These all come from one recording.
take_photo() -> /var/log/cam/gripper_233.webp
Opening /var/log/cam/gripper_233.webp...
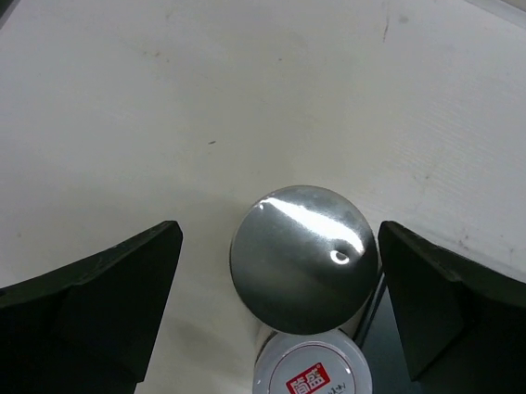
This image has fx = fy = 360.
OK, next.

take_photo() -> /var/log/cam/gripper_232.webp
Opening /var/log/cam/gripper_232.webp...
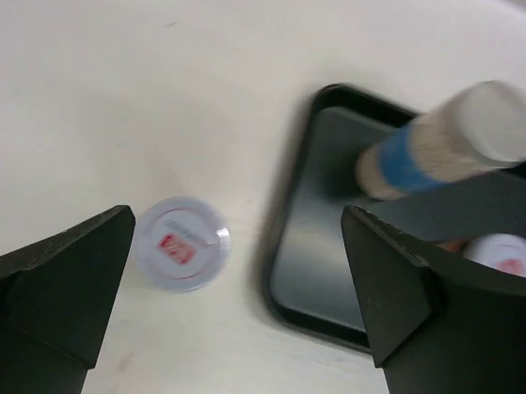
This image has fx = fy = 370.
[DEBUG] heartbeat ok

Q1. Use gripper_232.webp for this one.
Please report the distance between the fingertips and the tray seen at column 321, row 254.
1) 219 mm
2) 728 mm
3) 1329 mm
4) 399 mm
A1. 1)

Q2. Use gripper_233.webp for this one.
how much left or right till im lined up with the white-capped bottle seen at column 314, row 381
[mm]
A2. right: 17 mm

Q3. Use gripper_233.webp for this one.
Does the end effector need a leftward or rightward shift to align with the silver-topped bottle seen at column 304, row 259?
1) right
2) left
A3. 1)

